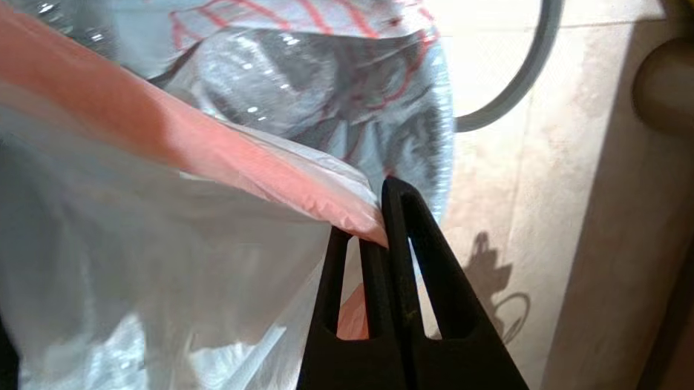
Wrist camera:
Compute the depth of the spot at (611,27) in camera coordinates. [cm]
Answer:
66.4 cm.
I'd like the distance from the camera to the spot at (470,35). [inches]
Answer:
22.6 in.
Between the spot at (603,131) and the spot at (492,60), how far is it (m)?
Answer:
0.252 m.
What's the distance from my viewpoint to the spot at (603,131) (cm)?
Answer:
72.9 cm.
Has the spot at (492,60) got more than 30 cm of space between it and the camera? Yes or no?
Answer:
Yes.
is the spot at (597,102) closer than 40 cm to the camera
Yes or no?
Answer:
No.
